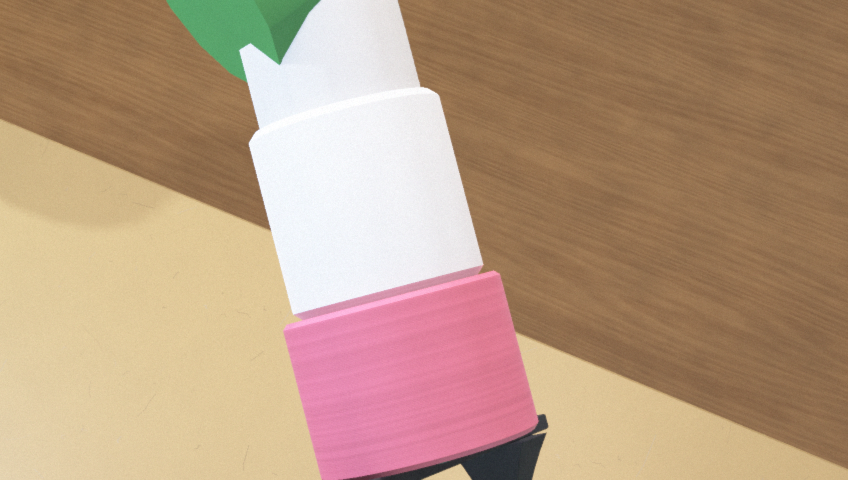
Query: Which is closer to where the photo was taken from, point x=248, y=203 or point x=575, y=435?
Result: Point x=575, y=435
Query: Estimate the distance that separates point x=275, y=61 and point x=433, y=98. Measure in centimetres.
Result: 5.9 centimetres
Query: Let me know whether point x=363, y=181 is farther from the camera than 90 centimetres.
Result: No
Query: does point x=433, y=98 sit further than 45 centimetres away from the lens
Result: Yes
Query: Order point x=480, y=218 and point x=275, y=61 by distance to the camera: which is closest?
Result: Point x=275, y=61
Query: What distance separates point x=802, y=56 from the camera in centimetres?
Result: 186.6 centimetres
